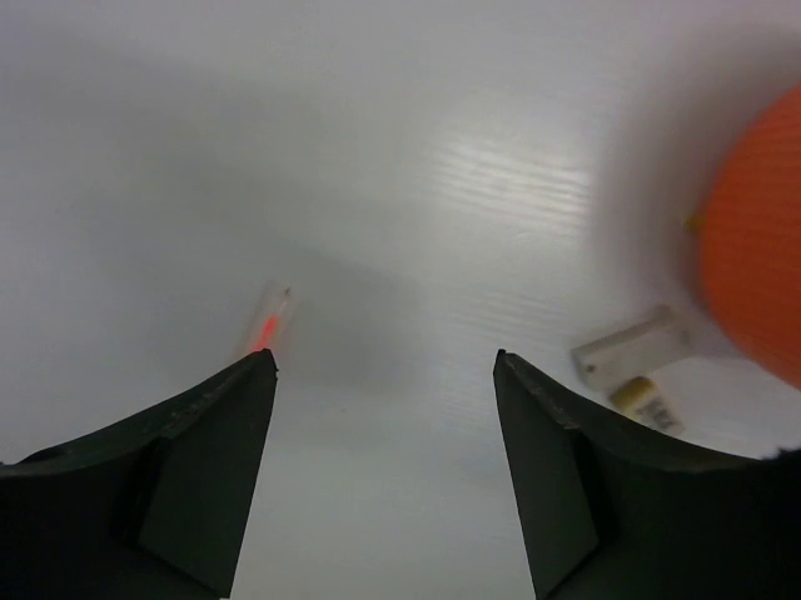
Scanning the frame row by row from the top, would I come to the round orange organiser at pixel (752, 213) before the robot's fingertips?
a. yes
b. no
a.

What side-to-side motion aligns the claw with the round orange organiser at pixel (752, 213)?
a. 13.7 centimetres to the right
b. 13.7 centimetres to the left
a.

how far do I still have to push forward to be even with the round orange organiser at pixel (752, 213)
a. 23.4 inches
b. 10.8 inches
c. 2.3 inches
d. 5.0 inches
c.

